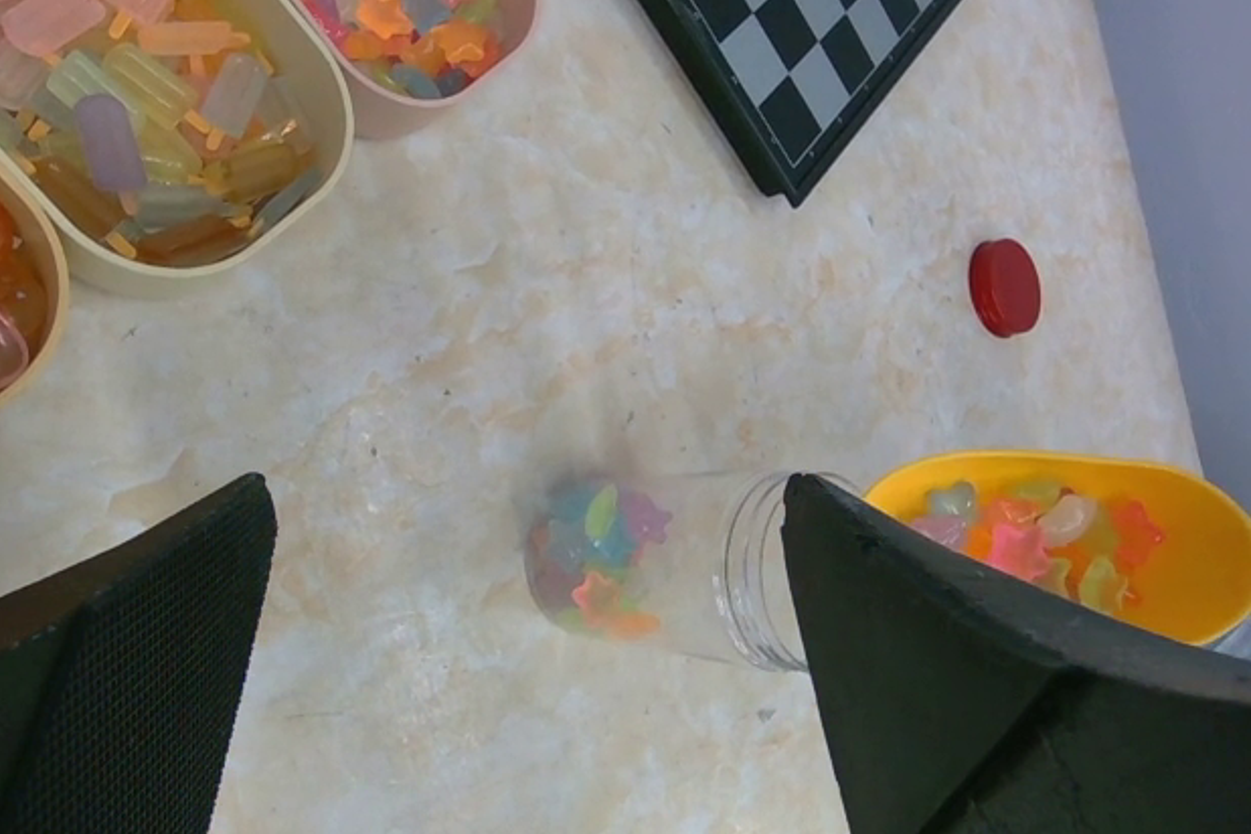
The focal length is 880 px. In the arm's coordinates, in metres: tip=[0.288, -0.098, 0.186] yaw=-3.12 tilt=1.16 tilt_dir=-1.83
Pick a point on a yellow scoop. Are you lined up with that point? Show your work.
Yellow scoop: pixel (1225, 567)
Spot straight below the gripper: (255, 533)
Error right in the image ≈ 0.243 m
Error up in the image ≈ -0.012 m
Image right, in the arm's axes = (cos(yaw), sin(yaw)) = (cos(-3.12), sin(-3.12)) = (-1.000, -0.022)
Image up, in the arm's axes = (-sin(yaw), cos(yaw)) = (0.022, -1.000)
Move = error right * image right + error up * image up = 0.243 * (-1.000, -0.022) + (-0.012) * (0.022, -1.000) = (-0.243, 0.007) m
Goal = tip + move = (0.288, -0.098) + (-0.243, 0.007) = (0.045, -0.091) m
Length of the move = sqrt((-0.243)^2 + 0.007^2) = 0.243 m
Lined up (within 0.02 m)? 0.243 >= 0.02, so no
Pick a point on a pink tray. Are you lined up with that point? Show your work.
Pink tray: pixel (391, 112)
Spot straight below the gripper: (255, 533)
Error right in the image ≈ 0.028 m
Error up in the image ≈ 0.144 m
Image right, in the arm's axes = (cos(yaw), sin(yaw)) = (cos(-3.12), sin(-3.12)) = (-1.000, -0.022)
Image up, in the arm's axes = (-sin(yaw), cos(yaw)) = (0.022, -1.000)
Move = error right * image right + error up * image up = 0.028 * (-1.000, -0.022) + 0.144 * (0.022, -1.000) = (-0.025, -0.145) m
Goal = tip + move = (0.288, -0.098) + (-0.025, -0.145) = (0.263, -0.243) m
Length of the move = sqrt((-0.025)^2 + (-0.145)^2) = 0.147 m
Lined up (within 0.02 m)? 0.147 >= 0.02, so no
